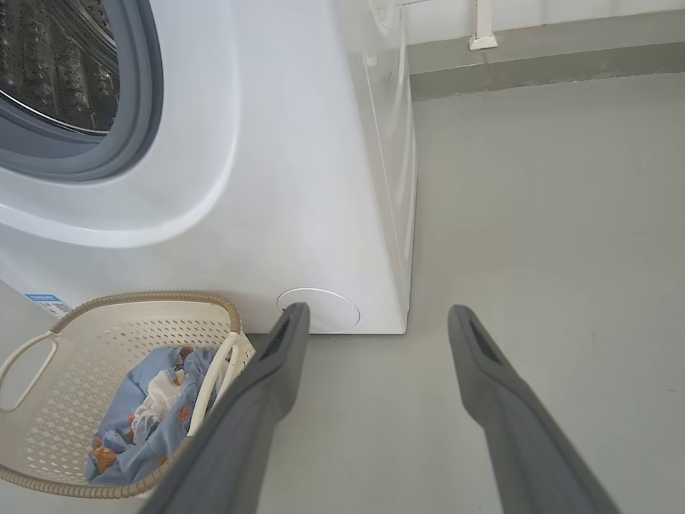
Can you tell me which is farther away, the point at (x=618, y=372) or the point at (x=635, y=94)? The point at (x=635, y=94)
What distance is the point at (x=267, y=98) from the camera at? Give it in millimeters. 237mm
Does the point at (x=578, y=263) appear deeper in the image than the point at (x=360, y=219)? Yes
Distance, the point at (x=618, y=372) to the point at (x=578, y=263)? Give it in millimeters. 165mm
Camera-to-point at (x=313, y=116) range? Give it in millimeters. 240mm
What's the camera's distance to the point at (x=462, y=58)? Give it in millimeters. 843mm
